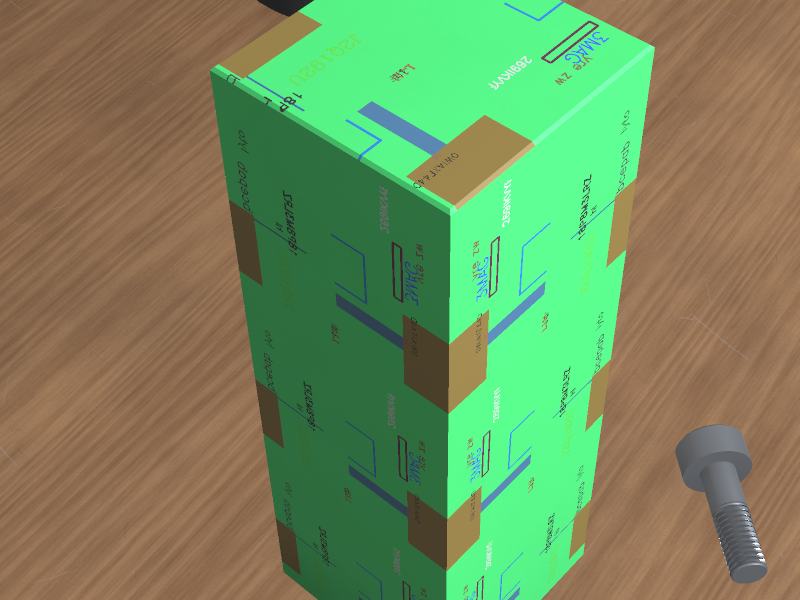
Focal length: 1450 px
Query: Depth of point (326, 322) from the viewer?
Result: 13.5 inches.
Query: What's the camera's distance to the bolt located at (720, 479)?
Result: 18.3 inches.
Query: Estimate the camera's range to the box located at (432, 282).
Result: 11.8 inches.
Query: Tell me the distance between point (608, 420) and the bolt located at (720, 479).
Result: 2.0 inches.
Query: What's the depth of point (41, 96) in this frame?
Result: 24.5 inches.
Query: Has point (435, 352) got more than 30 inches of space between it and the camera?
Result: No.
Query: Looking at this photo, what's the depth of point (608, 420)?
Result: 19.8 inches.
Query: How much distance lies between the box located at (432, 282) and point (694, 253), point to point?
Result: 10.9 inches.
